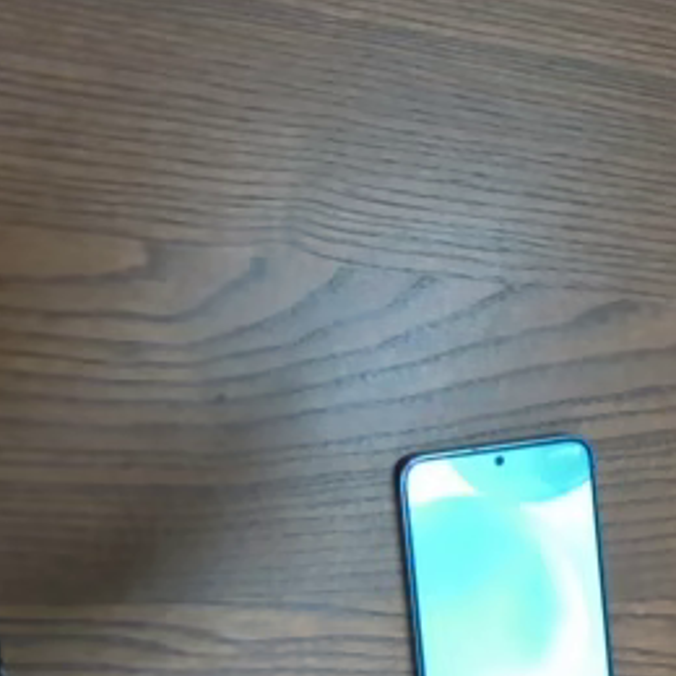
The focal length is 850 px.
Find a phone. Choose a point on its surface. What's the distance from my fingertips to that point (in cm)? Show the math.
Where the fingertips would meet: at (409, 656), depth ≈ 9.5 cm
Phone: at (500, 508), depth ≈ 30.9 cm
Ahead = object depth − fingertip depth = 30.9 − 9.5 = 21.4 cm
Right of the fingertips ≈ 3.1 cm
Down from the fingertips ≈ 2.2 cm
Total distance = √(ahead² + right² + down²) = √(21.4² + 3.1² + 2.2²) = 21.7 cm
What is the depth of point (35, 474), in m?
0.28
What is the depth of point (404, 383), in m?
0.31
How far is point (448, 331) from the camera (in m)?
0.31
